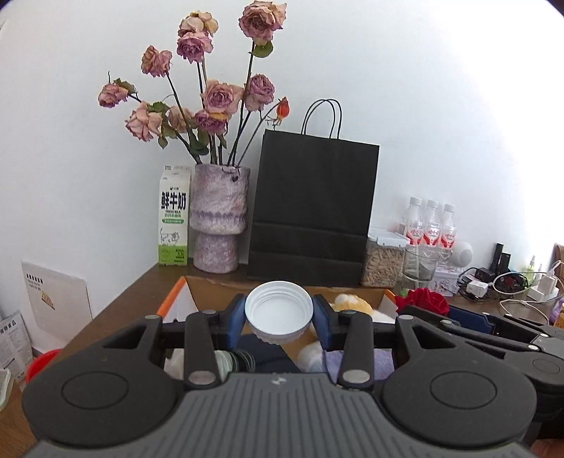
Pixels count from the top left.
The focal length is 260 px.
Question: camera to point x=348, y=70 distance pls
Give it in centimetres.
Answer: 58.0 centimetres

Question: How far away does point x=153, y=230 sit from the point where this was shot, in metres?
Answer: 0.677 metres

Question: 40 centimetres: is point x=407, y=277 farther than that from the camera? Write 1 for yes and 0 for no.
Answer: 1

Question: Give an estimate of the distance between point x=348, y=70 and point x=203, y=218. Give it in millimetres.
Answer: 529 millimetres

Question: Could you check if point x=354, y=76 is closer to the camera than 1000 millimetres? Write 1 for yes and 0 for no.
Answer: 1

